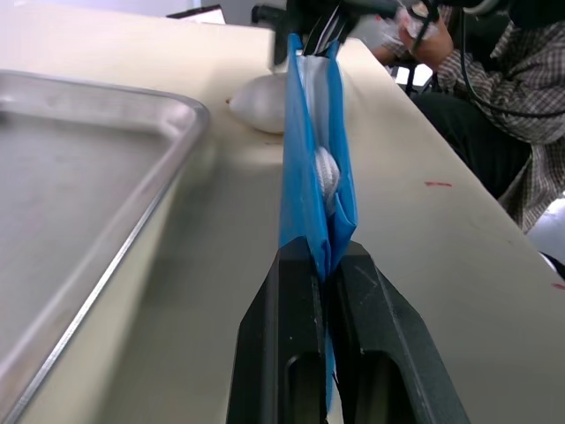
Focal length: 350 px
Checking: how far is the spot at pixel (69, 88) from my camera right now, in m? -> 0.264
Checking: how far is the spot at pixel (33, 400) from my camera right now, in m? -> 0.108
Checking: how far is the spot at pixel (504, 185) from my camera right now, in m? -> 0.839
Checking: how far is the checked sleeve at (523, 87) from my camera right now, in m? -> 0.746
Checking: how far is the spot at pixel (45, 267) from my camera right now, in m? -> 0.155
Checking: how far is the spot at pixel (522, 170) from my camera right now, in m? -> 0.825
